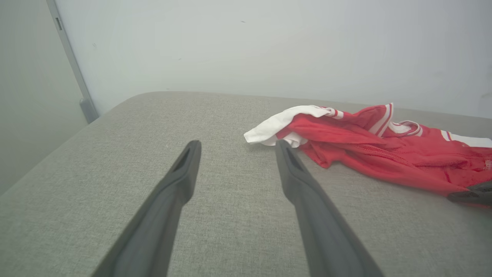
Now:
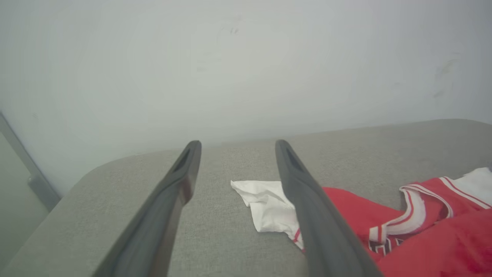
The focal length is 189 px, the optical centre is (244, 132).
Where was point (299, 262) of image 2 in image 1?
hidden
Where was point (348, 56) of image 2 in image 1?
[395, 31]
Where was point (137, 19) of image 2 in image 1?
out of view
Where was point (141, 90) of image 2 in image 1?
[187, 33]
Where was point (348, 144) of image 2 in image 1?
hidden
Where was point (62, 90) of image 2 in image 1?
[120, 23]
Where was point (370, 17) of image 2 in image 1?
out of view
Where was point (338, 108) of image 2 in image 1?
[373, 85]
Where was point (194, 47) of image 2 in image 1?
out of view
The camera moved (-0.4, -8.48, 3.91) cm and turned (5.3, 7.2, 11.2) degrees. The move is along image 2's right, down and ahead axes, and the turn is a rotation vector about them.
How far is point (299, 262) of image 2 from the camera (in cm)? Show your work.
Match in image 1: hidden, so can't triangulate
Estimated depth ≈ 21.3 cm
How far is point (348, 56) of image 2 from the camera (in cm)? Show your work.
Match in image 1: (395, 31)
Lens distortion: too large to triangulate
Estimated depth ≈ 55.7 cm
